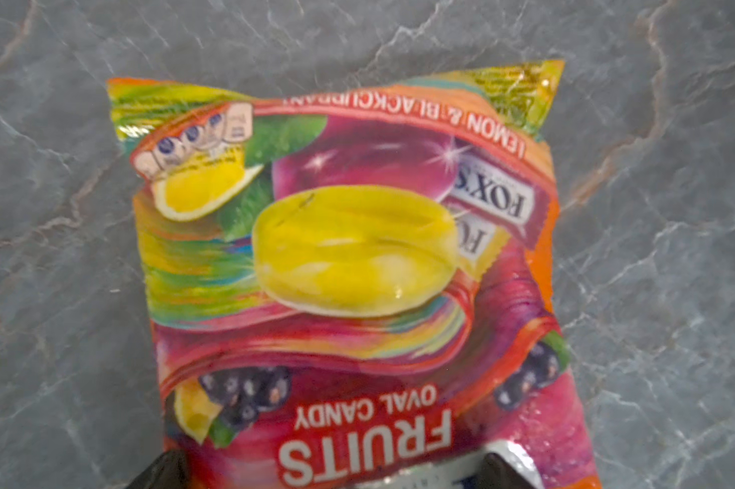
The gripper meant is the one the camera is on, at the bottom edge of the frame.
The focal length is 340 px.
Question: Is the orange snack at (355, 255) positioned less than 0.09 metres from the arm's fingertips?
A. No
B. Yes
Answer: B

